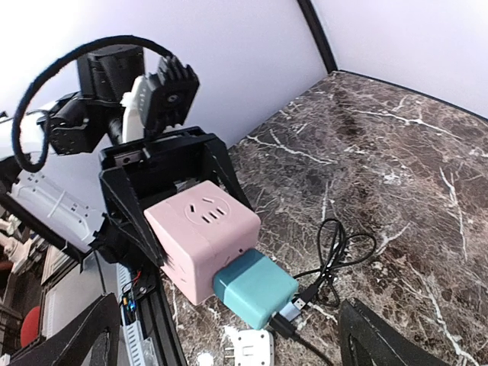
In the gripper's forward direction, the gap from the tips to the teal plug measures 52 millimetres.
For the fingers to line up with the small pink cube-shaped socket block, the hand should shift 23 millimetres to the left.
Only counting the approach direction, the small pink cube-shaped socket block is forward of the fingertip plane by 75 millimetres.
